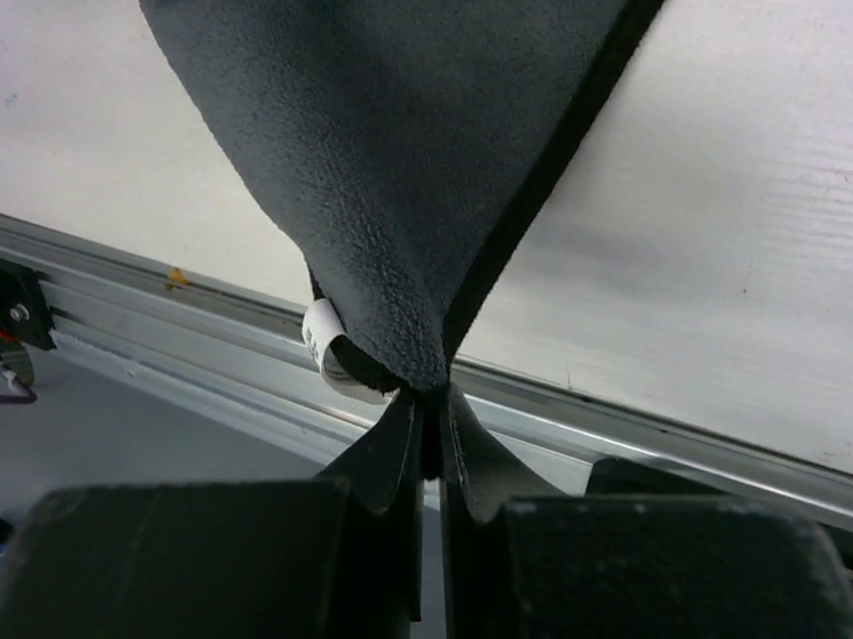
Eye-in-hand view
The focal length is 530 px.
Camera distance of the small white tag?
(A) 148 millimeters (B) 92 millimeters
Answer: A
hmm, the small white tag... left of my hand or right?
(A) left (B) right
Answer: A
